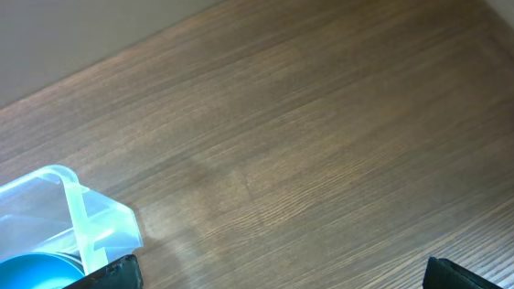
Along the direction of approach, how far does the blue bowl @ (37, 273) lie ahead of the tips (cm)? -> The blue bowl @ (37, 273) is 18.9 cm ahead.
left or right of the jaws: the blue bowl @ (37, 273) -> The answer is left.
Which one, up or down in the camera frame, makes the tool point straight at the blue bowl @ (37, 273)? -> The answer is down.
